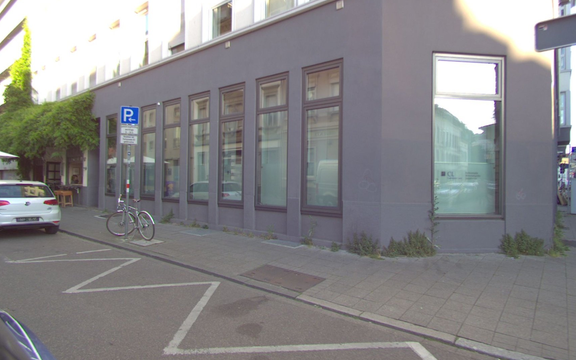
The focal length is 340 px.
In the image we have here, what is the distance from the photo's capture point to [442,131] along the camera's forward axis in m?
6.79

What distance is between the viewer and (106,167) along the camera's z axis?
1391 centimetres

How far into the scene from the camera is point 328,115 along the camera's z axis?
7.52 m

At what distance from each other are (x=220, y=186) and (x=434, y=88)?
19.2ft

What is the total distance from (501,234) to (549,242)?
1.05 metres

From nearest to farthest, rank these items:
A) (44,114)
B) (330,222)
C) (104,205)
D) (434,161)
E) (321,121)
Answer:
1. (434,161)
2. (330,222)
3. (321,121)
4. (104,205)
5. (44,114)

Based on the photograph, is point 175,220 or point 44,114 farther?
point 44,114

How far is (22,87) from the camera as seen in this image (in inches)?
806

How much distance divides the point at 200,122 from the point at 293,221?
4.26 meters

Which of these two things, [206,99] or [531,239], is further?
[206,99]

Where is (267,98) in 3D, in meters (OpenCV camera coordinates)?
(-0.53, -2.06, 8.72)

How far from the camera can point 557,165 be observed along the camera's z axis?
660 centimetres

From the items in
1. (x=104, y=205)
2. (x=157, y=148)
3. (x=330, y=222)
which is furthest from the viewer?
(x=104, y=205)

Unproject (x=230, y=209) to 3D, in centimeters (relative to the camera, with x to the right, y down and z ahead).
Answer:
(-155, 77, 903)

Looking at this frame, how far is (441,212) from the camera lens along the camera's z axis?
6.28 meters

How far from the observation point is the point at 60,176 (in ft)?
55.9

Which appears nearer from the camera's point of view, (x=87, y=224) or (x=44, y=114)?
(x=87, y=224)

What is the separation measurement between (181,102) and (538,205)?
946cm

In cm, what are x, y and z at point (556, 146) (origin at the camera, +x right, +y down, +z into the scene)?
(538, -65, 662)

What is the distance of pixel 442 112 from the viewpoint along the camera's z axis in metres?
6.78

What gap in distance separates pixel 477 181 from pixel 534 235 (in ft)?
4.64

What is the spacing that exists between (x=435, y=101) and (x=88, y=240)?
8718 millimetres

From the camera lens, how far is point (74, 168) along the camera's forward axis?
1721cm
